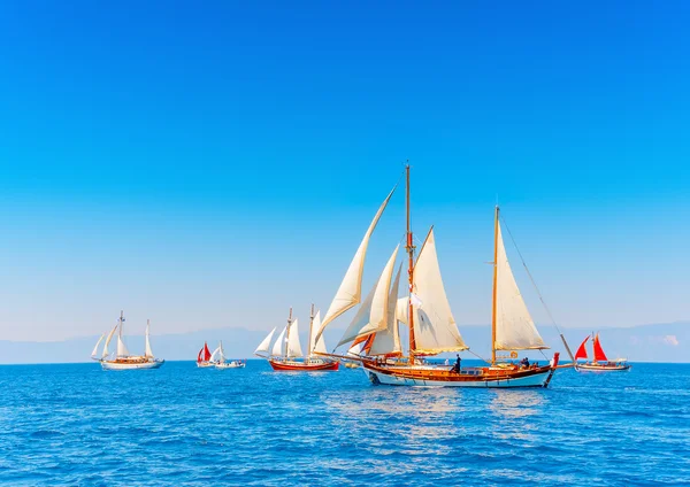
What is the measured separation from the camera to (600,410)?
4872 cm

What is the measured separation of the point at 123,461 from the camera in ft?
91.8

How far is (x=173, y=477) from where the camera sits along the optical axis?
2459 cm

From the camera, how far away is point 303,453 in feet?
95.4

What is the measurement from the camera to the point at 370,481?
23422 mm

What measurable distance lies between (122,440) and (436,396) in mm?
30210

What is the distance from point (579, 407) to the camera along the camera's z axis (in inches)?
2000

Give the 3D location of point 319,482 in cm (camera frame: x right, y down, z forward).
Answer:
(-104, 968, 2328)

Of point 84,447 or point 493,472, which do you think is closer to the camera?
point 493,472

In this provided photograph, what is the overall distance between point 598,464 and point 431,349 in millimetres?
38122

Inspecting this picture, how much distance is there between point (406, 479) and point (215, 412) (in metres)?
27.1

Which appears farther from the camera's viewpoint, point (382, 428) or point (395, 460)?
point (382, 428)

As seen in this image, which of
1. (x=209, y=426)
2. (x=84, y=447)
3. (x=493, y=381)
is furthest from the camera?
(x=493, y=381)

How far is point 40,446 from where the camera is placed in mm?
32656

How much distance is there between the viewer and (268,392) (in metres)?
69.4

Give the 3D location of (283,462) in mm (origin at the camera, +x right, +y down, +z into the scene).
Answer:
(-2898, 10318, 27172)

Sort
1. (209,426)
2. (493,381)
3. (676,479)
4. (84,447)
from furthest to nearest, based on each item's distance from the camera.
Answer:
(493,381), (209,426), (84,447), (676,479)

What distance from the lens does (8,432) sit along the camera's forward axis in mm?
38469

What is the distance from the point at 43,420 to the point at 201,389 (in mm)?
33965

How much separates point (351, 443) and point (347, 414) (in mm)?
13028

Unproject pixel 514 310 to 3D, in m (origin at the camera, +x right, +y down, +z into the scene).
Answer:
(18.17, 7.21, 61.81)

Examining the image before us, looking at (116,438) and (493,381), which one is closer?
(116,438)

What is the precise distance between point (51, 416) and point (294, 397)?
22.9 metres
